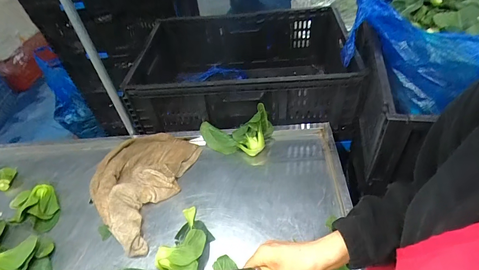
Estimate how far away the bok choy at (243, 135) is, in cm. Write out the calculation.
Edges: (206, 145), (271, 123)
Actual span ≈ 17.3 cm
Span in pixels = √((271 − 206)² + (145 − 123)²) = 69 px
Focal length ≈ 290 px
Depth = focal length × actual span ÷ span in pixels = 290 × 17.3 ÷ 69 = 72.7 cm
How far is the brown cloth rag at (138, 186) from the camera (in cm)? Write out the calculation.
Edges: (189, 141), (128, 255)
Actual span ≈ 31.5 cm
Span in pixels = √((189 − 128)² + (255 − 141)²) = 129 px
Depth = focal length × actual span ÷ span in pixels = 290 × 31.5 ÷ 129 = 70.8 cm
